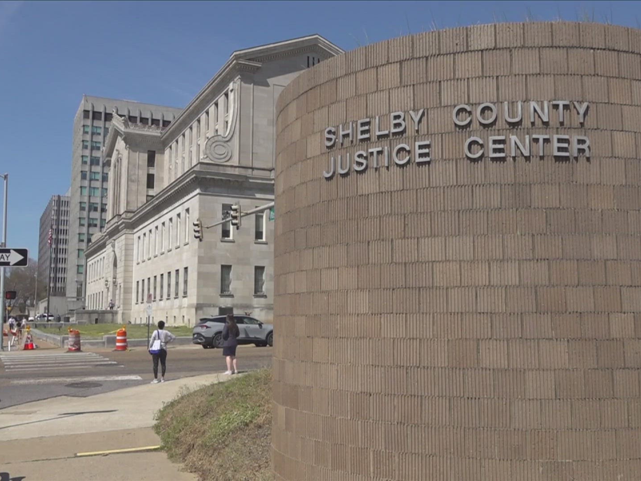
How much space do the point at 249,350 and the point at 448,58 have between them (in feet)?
78.2

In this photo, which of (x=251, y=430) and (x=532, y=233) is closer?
(x=532, y=233)

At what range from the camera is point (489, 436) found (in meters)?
5.36

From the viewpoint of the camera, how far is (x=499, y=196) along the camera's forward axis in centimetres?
559

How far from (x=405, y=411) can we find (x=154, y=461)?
4.41 metres

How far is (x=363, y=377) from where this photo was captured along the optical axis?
5894 mm

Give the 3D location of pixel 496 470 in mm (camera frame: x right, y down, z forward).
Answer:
(1313, 1716, 5304)

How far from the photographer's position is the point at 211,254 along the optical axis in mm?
48842

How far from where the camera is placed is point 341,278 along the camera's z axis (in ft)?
20.3

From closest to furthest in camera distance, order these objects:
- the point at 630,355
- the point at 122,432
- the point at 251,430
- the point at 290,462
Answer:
1. the point at 630,355
2. the point at 290,462
3. the point at 251,430
4. the point at 122,432

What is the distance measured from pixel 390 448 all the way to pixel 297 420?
110 centimetres

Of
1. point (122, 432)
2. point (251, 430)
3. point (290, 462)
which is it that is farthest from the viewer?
point (122, 432)

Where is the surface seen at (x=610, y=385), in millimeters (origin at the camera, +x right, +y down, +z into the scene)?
(2190, 1091, 5341)

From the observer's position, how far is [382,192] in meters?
6.00

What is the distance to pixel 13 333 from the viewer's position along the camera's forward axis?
37317 millimetres

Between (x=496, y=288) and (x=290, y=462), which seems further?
(x=290, y=462)

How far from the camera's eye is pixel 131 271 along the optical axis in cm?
7036

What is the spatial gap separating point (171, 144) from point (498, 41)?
71187 millimetres

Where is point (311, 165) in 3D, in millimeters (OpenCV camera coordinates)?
(-81, -699, 6635)

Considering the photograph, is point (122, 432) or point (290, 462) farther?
point (122, 432)

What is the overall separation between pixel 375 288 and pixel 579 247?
1642 millimetres

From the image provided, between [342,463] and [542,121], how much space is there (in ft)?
10.6

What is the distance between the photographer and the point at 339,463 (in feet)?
19.5
